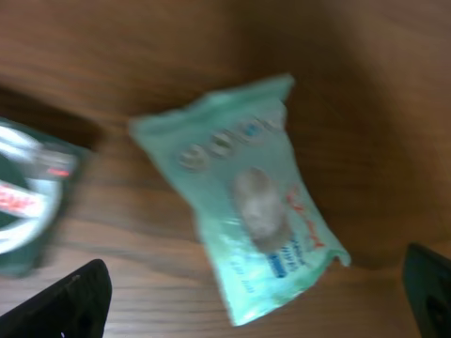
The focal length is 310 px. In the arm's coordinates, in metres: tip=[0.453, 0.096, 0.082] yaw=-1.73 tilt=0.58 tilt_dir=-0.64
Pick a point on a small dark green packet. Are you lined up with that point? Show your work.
Small dark green packet: pixel (14, 165)
Where the gripper would land: (212, 247)
Gap right in the picture ≈ -0.086 m
Gap up in the picture ≈ 0.038 m
Picture right, in the arm's axes = (cos(yaw), sin(yaw)) = (cos(-1.73), sin(-1.73)) = (-0.159, -0.987)
Picture up, in the arm's axes = (-sin(yaw), cos(yaw)) = (0.987, -0.159)
Move = gap right * picture right + gap up * picture up = -0.086 * (-0.159, -0.987) + 0.038 * (0.987, -0.159) = (0.051, 0.079) m
Goal = tip + move = (0.453, 0.096) + (0.051, 0.079) = (0.504, 0.175) m
Distance to move = sqrt(0.051^2 + 0.079^2) = 0.094 m
Lined up (within 0.02 m)? 0.094 >= 0.02, so no
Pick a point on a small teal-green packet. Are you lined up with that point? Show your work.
Small teal-green packet: pixel (216, 144)
Where the gripper would land: (212, 247)
Gap right in the picture ≈ 0.000 m
Gap up in the picture ≈ 0.051 m
Picture right, in the arm's axes = (cos(yaw), sin(yaw)) = (cos(-1.73), sin(-1.73)) = (-0.159, -0.987)
Picture up, in the arm's axes = (-sin(yaw), cos(yaw)) = (0.987, -0.159)
Move = gap right * picture right + gap up * picture up = 0.000 * (-0.159, -0.987) + 0.051 * (0.987, -0.159) = (0.050, -0.008) m
Goal = tip + move = (0.453, 0.096) + (0.050, -0.008) = (0.503, 0.088) m
Distance to move = sqrt(0.050^2 + (-0.008)^2) = 0.051 m
Lined up (within 0.02 m)? 0.051 >= 0.02, so no
